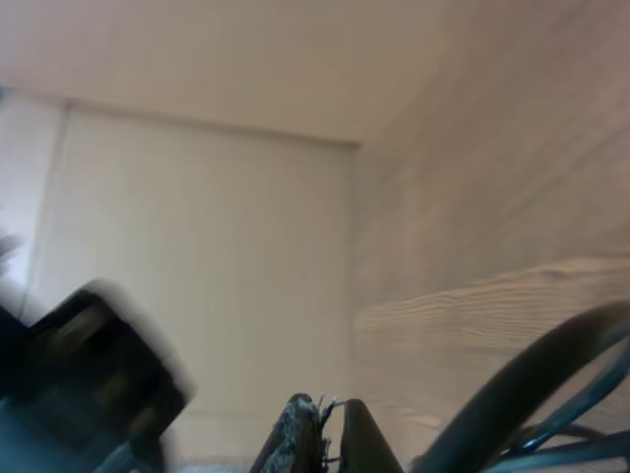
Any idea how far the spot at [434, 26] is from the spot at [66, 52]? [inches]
approximately 25.4 in
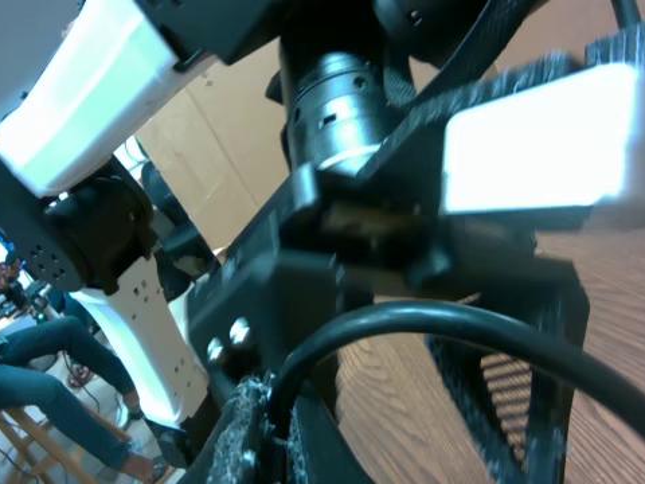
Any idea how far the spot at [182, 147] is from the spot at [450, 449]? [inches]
approximately 33.7 in
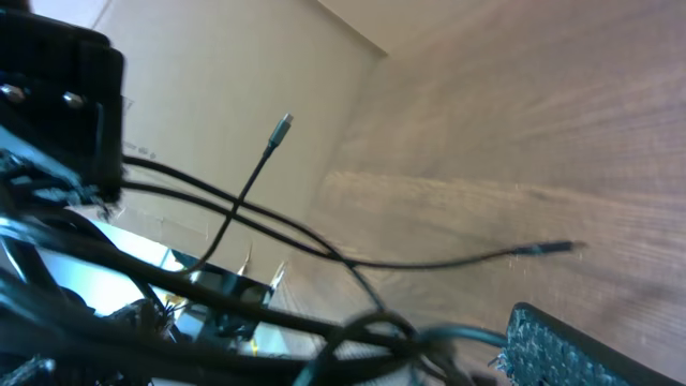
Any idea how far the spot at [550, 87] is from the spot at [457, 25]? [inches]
approximately 14.6 in
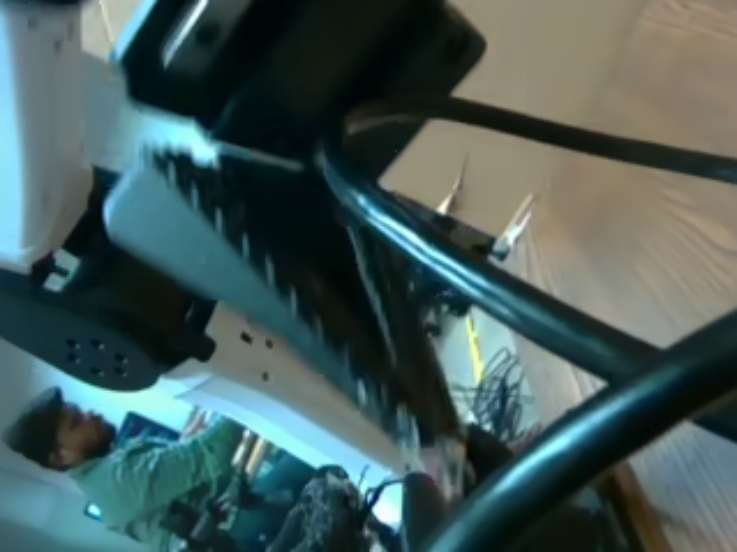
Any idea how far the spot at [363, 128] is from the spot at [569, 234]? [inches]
approximately 29.0 in
